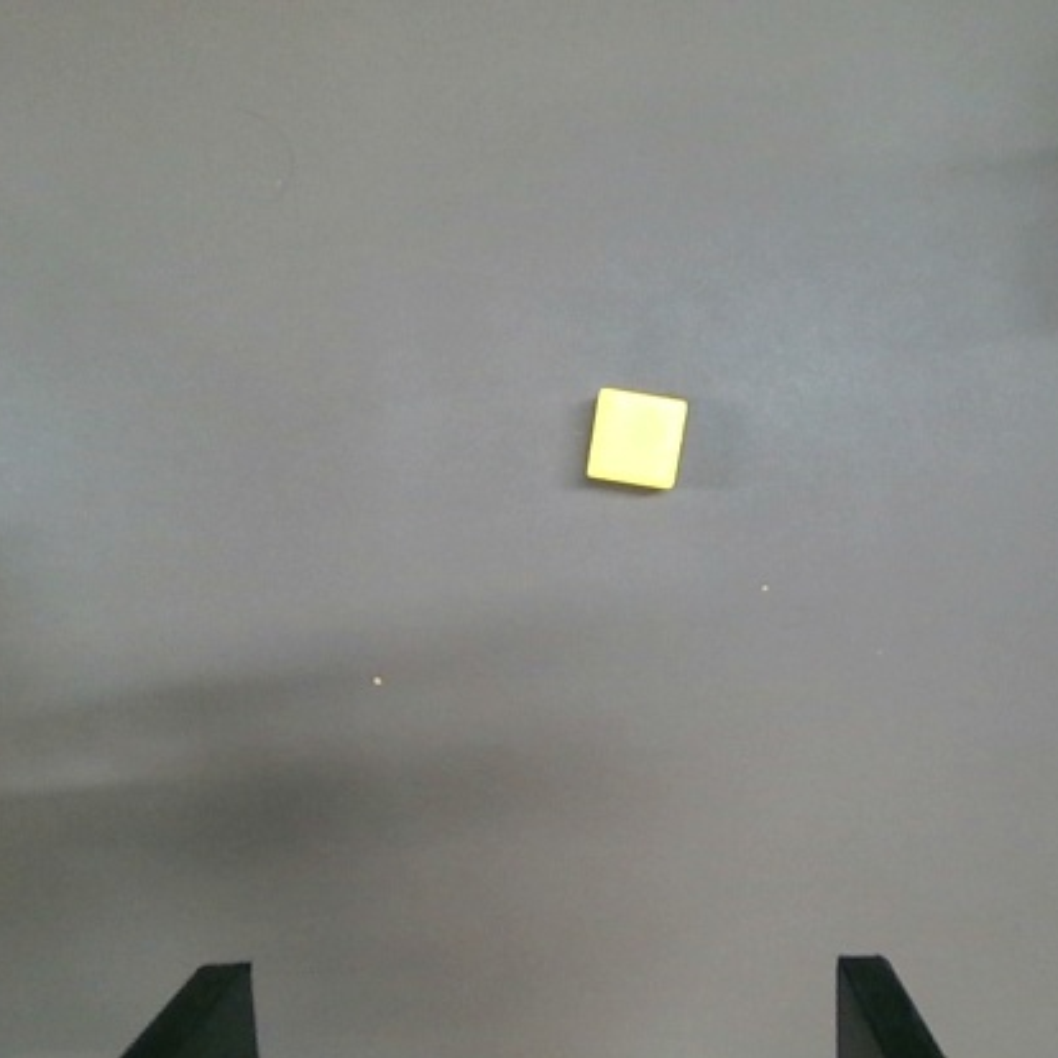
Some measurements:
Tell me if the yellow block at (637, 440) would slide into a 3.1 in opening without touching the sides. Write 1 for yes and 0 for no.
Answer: 1
